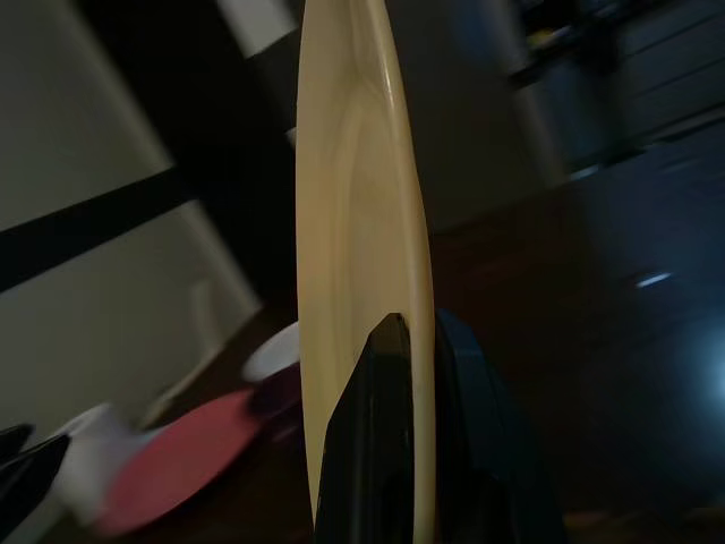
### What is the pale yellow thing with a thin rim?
A plate, seen nearly edge-on

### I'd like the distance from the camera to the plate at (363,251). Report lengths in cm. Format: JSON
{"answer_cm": 16.9}

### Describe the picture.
In a dim, tilted view, dark gripper fingers hold a pale yellow plate nearly edge-on, with a blurry pink dish and white items in the background.

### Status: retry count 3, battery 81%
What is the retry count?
3

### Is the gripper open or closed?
It is closed on the rim of a plate.

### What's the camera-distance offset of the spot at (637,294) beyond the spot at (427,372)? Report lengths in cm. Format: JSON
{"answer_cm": 35.7}

